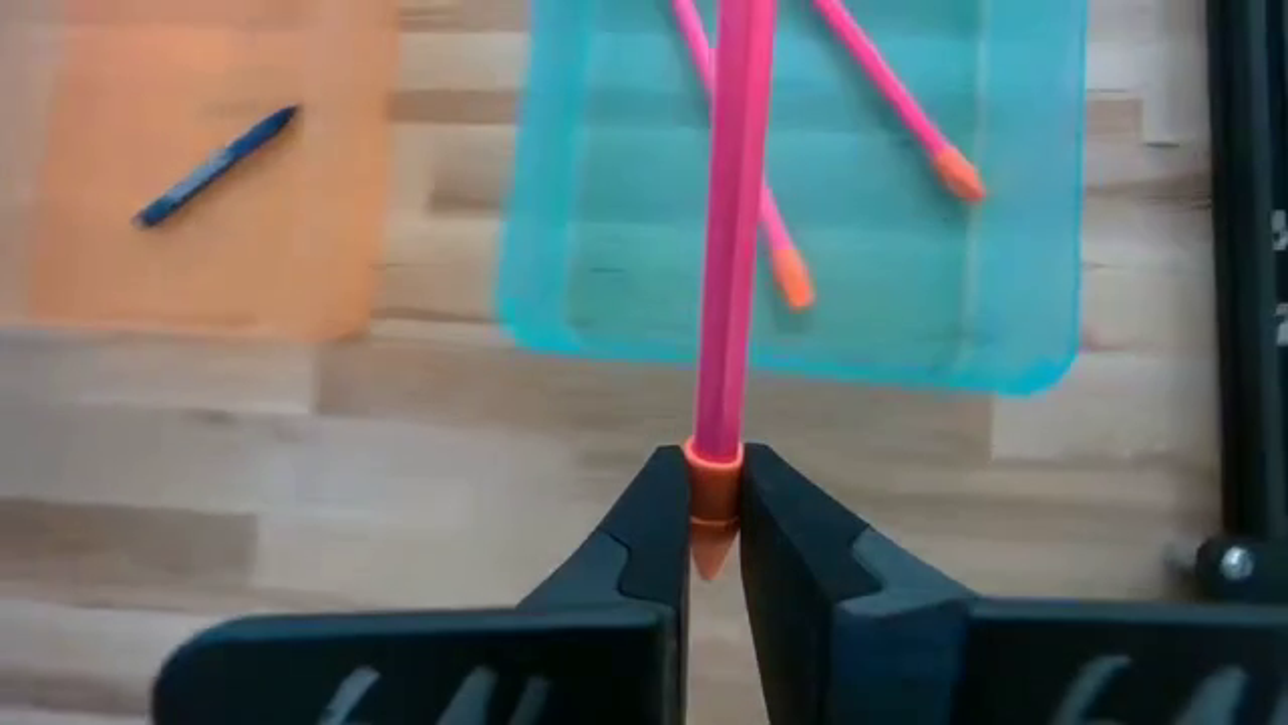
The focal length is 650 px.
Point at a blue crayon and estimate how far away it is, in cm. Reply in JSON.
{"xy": [244, 148], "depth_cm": 29.5}
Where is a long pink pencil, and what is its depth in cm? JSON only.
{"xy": [958, 174], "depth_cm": 26.8}
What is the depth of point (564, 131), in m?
0.29
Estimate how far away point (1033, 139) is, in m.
0.28
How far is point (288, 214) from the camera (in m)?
0.30
